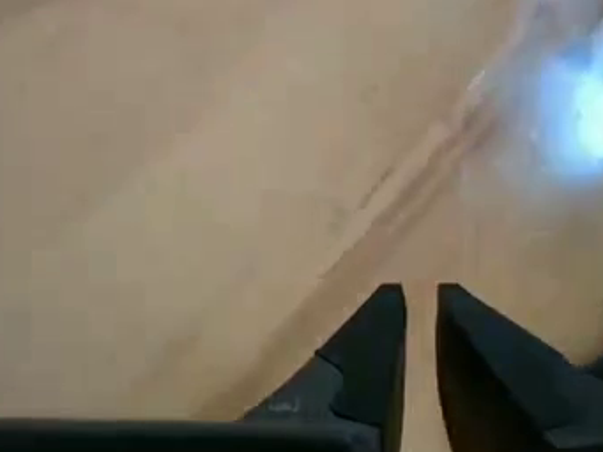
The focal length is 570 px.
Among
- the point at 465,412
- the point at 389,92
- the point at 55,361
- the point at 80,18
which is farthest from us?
the point at 389,92

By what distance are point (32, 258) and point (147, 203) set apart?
0.027 meters

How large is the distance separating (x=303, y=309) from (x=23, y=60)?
0.087 m

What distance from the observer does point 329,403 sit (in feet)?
0.203

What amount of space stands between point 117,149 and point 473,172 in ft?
0.402

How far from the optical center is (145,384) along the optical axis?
122mm

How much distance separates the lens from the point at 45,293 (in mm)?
118

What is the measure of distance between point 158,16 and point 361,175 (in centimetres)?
7.2

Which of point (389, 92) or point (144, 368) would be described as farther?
point (389, 92)

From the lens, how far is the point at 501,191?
8.07 inches

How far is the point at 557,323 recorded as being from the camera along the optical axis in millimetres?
197

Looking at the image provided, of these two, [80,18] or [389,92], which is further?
[389,92]

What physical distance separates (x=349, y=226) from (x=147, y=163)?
58mm

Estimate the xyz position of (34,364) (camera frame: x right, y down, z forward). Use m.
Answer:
(-0.050, 0.026, 0.113)

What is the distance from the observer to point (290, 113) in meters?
0.166

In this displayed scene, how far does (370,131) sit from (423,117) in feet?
0.089

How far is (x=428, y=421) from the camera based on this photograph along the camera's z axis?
15.5 centimetres

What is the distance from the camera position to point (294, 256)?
0.494 ft

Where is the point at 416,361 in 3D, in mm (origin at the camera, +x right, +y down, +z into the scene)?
(32, 38, 160)

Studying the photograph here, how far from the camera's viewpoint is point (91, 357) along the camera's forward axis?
11.9 centimetres

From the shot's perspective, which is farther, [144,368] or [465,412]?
[144,368]

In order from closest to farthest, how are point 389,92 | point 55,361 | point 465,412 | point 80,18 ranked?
point 465,412 < point 55,361 < point 80,18 < point 389,92

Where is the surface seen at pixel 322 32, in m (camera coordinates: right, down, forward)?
(0.007, -0.063, 0.184)
